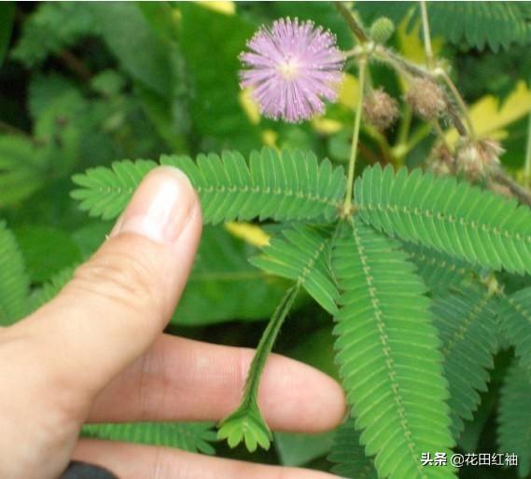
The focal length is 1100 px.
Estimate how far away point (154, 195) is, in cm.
24.0
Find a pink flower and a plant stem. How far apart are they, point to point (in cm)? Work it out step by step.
Pink flower: pixel (292, 69), depth ≈ 25.6 cm
Plant stem: pixel (355, 137), depth ≈ 25.7 cm
Difference in the image plane ≈ 2.2 cm
Depth difference = 25.7 − 25.6 = 0.1 cm
Straight-line distance = √(difference in the image plane² + depth difference²) = √(2.2² + 0.1²) = 2.2 cm
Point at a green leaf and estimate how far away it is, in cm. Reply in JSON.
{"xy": [229, 185], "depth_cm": 24.9}
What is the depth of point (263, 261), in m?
0.23
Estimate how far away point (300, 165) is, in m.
0.25
